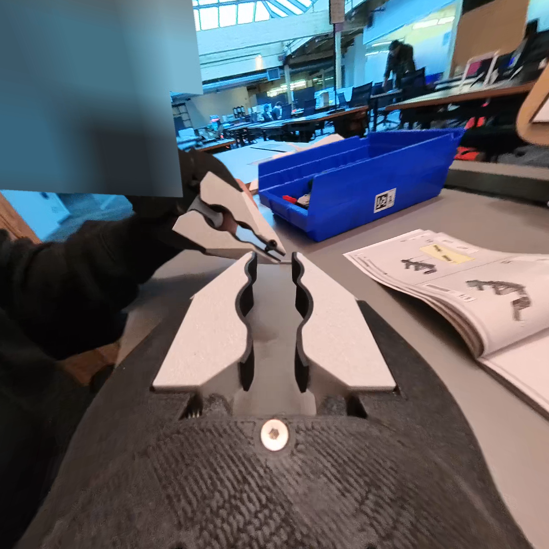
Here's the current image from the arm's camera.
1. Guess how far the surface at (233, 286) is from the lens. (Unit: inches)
4.0 inches
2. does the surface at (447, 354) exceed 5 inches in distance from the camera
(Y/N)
Y
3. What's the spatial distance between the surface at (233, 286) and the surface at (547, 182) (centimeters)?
57.3 centimeters
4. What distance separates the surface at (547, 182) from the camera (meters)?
0.384 meters
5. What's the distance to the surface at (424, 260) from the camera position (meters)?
0.277 meters
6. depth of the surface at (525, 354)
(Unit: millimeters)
166 millimeters
